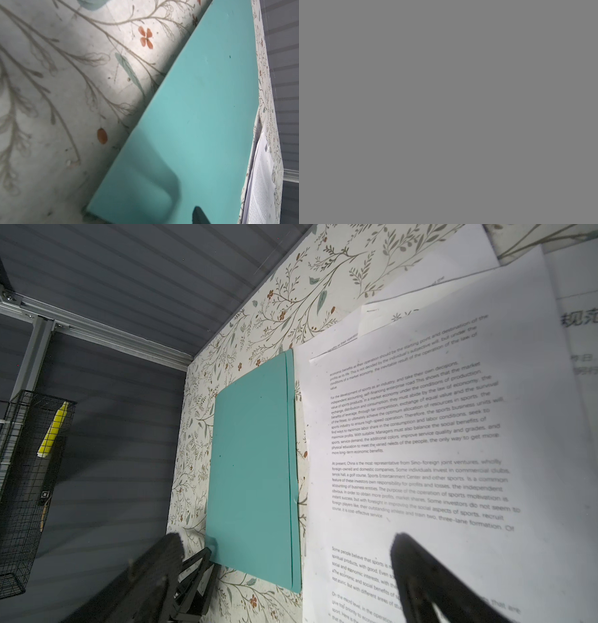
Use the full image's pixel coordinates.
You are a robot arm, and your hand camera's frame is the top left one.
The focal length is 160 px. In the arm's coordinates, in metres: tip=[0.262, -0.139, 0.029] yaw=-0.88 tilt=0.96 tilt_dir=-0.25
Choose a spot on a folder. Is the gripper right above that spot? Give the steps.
Folder: pixel (201, 106)
Where the gripper would land: (141, 209)
Error right in the image: about 0.057 m
Error up in the image: about 0.068 m
Image right, in the arm's axes = (cos(yaw), sin(yaw)) = (cos(-0.88), sin(-0.88)) = (0.637, -0.771)
Image up, in the arm's axes = (-sin(yaw), cos(yaw)) = (0.771, 0.637)
Move = error right * image right + error up * image up = 0.057 * (0.637, -0.771) + 0.068 * (0.771, 0.637) = (0.089, -0.001) m
Target = tip + move = (0.262, -0.139) + (0.089, -0.001) = (0.351, -0.140) m
Distance to move = sqrt(0.089^2 + (-0.001)^2) = 0.089 m
Lined up (within 0.02 m)? 0.089 >= 0.02, so no
